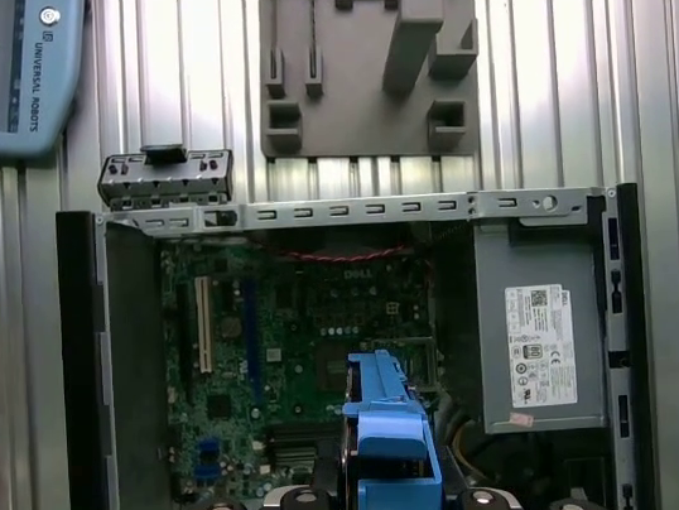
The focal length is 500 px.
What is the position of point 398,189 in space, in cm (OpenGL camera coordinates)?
(5.7, 6.2, -48.1)

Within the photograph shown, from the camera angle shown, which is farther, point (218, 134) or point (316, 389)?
point (218, 134)

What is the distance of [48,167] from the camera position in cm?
48.5

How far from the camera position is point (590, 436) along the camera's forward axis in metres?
0.33

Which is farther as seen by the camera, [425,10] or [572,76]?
[572,76]

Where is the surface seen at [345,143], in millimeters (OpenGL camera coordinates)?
(6, 106, -478)

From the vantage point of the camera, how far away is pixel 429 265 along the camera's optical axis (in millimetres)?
458

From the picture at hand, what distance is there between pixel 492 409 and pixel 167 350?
0.966 ft

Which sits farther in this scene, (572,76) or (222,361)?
(572,76)

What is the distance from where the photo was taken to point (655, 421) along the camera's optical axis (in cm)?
46.9

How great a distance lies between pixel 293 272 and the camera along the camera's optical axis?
460 millimetres

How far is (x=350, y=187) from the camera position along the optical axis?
18.98 inches

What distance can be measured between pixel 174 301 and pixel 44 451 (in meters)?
0.20

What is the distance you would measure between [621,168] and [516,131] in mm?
109

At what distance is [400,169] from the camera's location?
482mm

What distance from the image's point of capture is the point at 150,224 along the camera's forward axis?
0.31m

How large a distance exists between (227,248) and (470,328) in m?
0.23

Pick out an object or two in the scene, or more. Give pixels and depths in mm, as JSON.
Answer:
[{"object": "grey power supply", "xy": [538, 341], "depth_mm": 316}, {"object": "disk", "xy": [389, 446], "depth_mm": 123}, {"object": "motherboard", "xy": [255, 341], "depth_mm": 455}]
